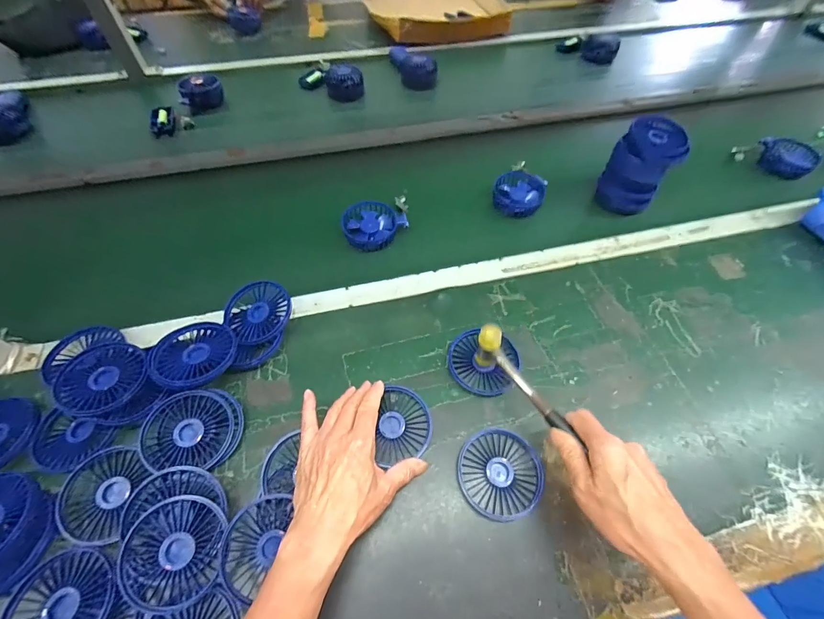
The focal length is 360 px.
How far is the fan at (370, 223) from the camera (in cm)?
60.2
